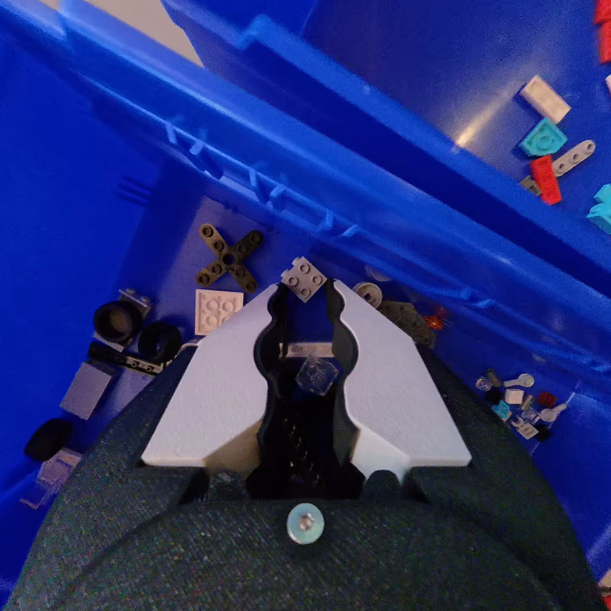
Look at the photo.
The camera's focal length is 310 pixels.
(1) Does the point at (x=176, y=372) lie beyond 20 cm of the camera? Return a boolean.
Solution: False
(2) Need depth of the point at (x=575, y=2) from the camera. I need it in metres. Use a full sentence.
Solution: Relative to the camera, the point at (x=575, y=2) sits at a depth of 0.153 m.
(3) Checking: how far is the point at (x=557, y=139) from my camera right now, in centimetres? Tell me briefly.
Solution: The depth of the point at (x=557, y=139) is 15.7 cm.
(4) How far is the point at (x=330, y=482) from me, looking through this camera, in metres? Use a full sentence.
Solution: The point at (x=330, y=482) lies at roughly 0.163 m from the camera.
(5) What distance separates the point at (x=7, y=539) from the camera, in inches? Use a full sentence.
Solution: The point at (x=7, y=539) lies at roughly 5.5 in from the camera.
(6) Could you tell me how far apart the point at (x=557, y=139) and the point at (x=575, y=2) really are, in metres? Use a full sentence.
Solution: The direct distance between the point at (x=557, y=139) and the point at (x=575, y=2) works out to 0.062 m.
